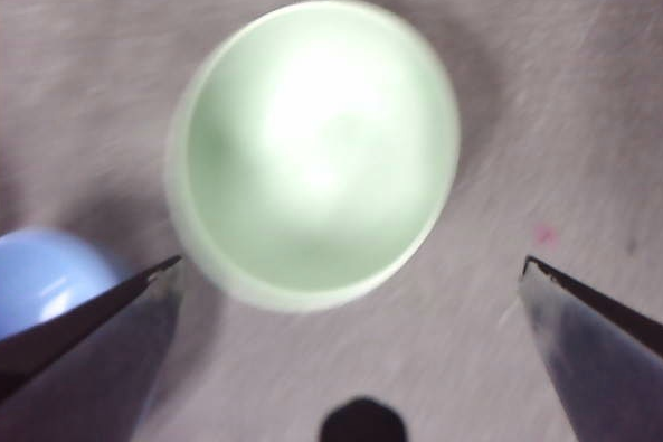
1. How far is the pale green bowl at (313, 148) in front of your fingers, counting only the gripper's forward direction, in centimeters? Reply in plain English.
15.7 centimeters from the fingertips.
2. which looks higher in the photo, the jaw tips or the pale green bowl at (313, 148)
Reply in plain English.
In the photo, the pale green bowl at (313, 148) appears higher than the jaw tips.
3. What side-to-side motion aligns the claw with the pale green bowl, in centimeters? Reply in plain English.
2.3 centimeters to the left, roughly.
